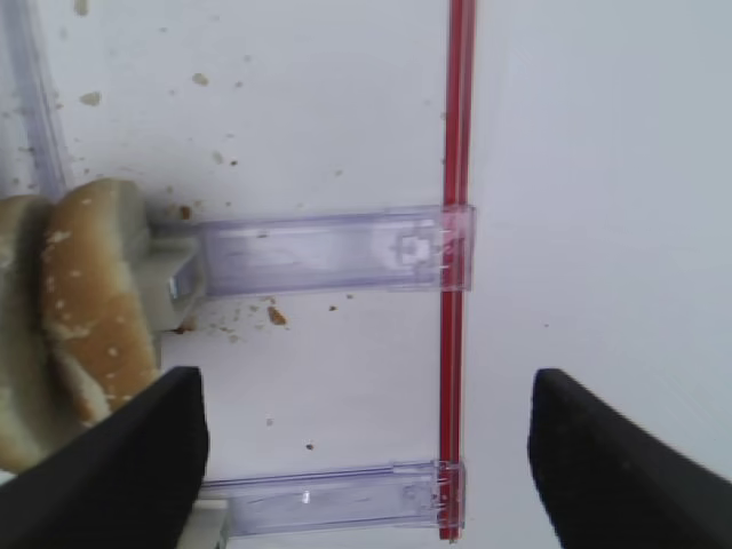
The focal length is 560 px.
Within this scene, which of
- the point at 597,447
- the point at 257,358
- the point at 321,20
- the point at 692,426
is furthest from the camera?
the point at 692,426

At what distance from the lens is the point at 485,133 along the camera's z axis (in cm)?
22.7

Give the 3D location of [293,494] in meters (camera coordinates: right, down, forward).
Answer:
(-0.039, 0.122, 0.288)

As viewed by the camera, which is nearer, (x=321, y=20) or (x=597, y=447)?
(x=597, y=447)

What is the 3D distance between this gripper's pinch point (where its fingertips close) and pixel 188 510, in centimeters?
4.0

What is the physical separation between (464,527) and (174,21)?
0.279 m

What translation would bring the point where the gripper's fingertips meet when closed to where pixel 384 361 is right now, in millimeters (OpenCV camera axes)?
(8, 16, 144)

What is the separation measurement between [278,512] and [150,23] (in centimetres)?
23.7

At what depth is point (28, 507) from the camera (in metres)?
0.069

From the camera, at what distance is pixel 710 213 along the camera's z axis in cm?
24.4

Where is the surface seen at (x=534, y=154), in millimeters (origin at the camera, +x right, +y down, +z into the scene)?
(68, -42, 231)

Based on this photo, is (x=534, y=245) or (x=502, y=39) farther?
(x=534, y=245)

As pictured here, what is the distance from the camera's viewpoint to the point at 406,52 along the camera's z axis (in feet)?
0.702

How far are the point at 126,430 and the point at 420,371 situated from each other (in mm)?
189

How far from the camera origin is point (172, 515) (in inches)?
4.01

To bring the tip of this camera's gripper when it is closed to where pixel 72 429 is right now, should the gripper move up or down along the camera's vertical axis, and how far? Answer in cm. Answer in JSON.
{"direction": "down", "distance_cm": 2.1}

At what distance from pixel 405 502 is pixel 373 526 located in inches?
0.91

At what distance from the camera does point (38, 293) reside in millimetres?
164

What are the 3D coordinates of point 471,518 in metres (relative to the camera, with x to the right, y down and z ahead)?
(0.055, 0.140, 0.301)

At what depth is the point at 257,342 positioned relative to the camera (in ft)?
0.840

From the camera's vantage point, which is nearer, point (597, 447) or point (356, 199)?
point (597, 447)

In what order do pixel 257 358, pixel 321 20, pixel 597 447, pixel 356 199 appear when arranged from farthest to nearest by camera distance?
pixel 257 358, pixel 356 199, pixel 321 20, pixel 597 447

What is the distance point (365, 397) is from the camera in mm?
270

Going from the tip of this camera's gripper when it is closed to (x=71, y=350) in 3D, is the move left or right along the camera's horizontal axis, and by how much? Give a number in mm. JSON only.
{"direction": "left", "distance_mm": 86}

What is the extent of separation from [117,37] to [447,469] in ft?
0.803

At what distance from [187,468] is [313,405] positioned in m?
0.165

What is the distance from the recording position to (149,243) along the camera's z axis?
221mm
